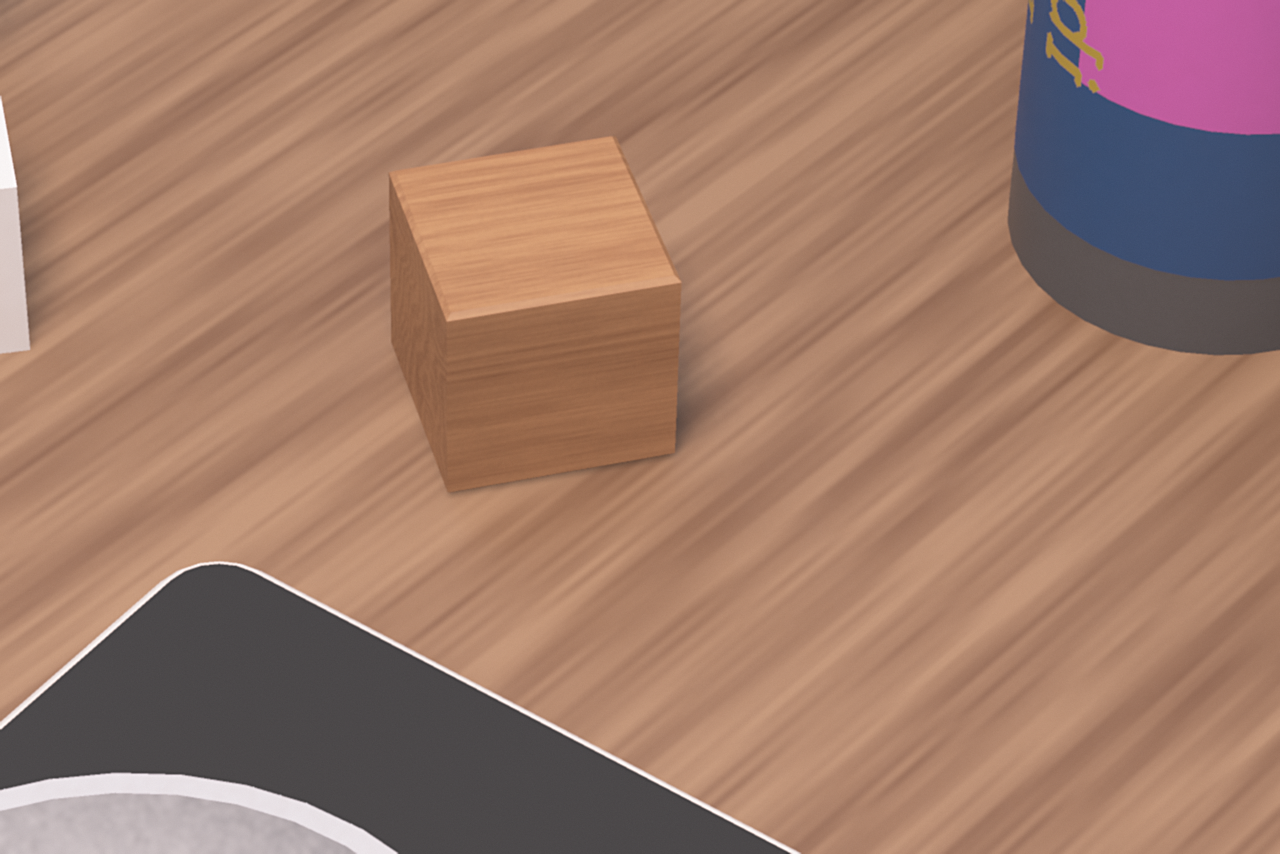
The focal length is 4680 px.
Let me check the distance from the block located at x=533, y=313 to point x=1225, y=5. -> approximately 4.3 inches
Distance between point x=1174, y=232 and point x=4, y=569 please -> approximately 7.1 inches
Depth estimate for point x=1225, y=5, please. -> approximately 26.3 inches
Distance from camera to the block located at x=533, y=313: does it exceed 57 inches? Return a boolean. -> false
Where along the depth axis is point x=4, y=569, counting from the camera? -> approximately 26.4 inches
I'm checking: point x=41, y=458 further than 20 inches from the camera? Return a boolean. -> true
